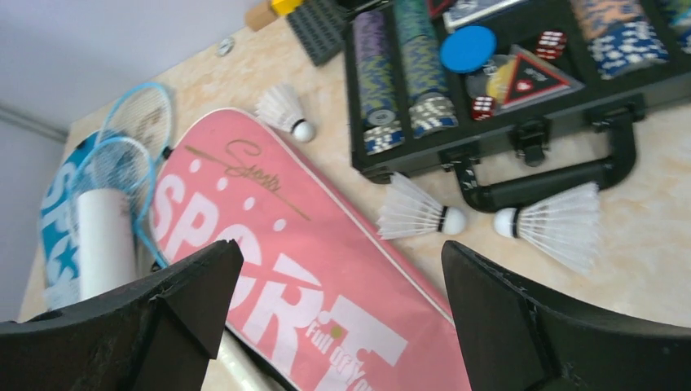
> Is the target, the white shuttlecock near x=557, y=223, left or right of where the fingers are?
Right
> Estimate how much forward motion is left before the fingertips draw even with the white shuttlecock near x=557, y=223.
8.5 centimeters
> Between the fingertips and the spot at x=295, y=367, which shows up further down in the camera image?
The spot at x=295, y=367
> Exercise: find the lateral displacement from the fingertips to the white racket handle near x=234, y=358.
Left by 12.1 centimeters
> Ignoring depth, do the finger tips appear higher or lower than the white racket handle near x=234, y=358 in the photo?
Higher
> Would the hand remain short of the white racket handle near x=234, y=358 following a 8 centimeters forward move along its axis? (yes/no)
No
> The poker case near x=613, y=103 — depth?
27.0 centimeters
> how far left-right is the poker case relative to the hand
Right by 21.2 centimeters
